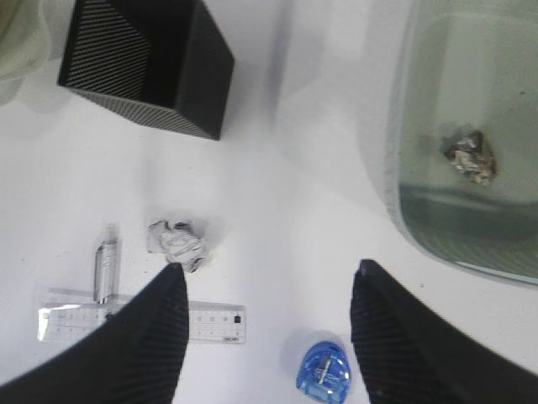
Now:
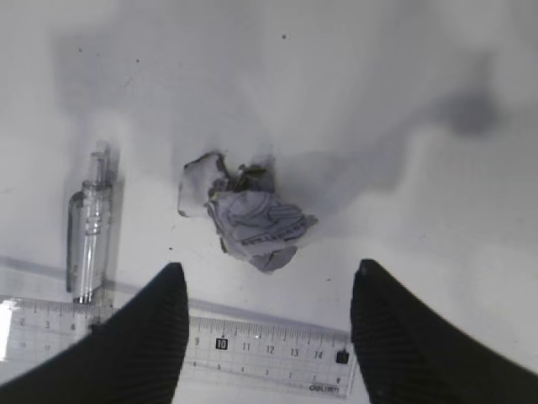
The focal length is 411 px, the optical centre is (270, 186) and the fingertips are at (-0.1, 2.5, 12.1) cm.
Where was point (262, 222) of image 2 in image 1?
[181, 242]
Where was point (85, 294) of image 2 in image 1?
[103, 298]
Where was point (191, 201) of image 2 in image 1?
[153, 244]
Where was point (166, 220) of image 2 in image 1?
[142, 258]
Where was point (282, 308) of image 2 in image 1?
[203, 295]
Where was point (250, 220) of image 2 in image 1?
[175, 242]
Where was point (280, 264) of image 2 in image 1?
[196, 267]
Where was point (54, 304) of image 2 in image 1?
[87, 305]
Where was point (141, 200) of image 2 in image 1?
[130, 249]
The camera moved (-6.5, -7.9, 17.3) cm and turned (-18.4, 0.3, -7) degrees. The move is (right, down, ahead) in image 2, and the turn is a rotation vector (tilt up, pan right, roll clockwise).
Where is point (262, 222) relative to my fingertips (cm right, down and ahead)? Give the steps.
Match in image 1: (181, 242)
Lens distortion: small
Corrected for the turn = (181, 242) rotated by (18.4, -0.3, 7) degrees = (180, 97)
Disparity in y = 97 - 222 = -125 px
Pixels from centre = 97 - 186 = -89 px
Depth = (focal length * move down - pixels from centre * move ahead) / disparity = (411 * (-7.9) - (-89) * 17.3) / (-125) = (-3246.9 - (-1539.7)) / (-125) = -1707.2 / (-125) = 13.7 cm
Right of the camera = (x - centre x) * depth / focal length = (262 - 270) * 13.7 / 411 = -0.3 cm
Down from the camera = (y - centre y) * depth / focal length = (222 - 186) * 13.7 / 411 = 1.2 cm
Offset = (right, down, depth) - fingertips = (-0.3, 1.2, 13.7) - (-0.1, 2.5, 12.1) = (-0.2, -1.3, 1.6) cm
If I closed now, would that point be between the fingertips? no
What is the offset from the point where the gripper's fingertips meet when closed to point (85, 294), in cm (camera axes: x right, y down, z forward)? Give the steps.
Match in image 1: (103, 298)
Lens distortion: small
Corrected for the turn = (103, 298) rotated by (18.4, -0.3, 7) degrees = (101, 143)
Disparity in y = 143 - 294 = -151 px
Pixels from centre = 143 - 186 = -43 px
Depth = (focal length * move down - pixels from centre * move ahead) / disparity = (411 * (-7.9) - (-43) * 17.3) / (-151) = (-3246.9 - (-743.9)) / (-151) = -2503 / (-151) = 16.6 cm
Right of the camera = (x - centre x) * depth / focal length = (85 - 270) * 16.6 / 411 = -7.5 cm
Down from the camera = (y - centre y) * depth / focal length = (294 - 186) * 16.6 / 411 = 4.4 cm
Offset = (right, down, depth) - fingertips = (-7.5, 4.4, 16.6) - (-0.1, 2.5, 12.1) = (-7.4, 1.9, 4.5) cm
If I closed now, would that point be between the fingertips? no
